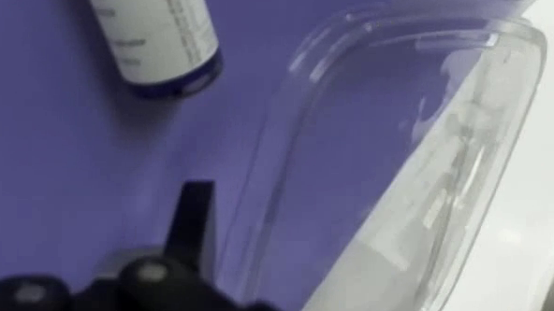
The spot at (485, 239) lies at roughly 34.4cm from the camera.
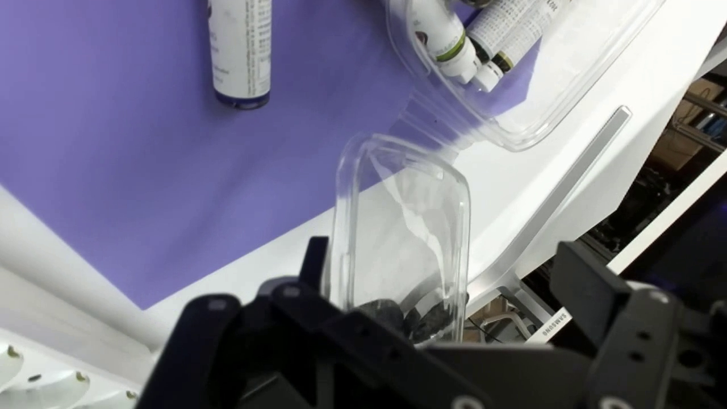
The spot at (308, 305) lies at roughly 11.0cm from the camera.
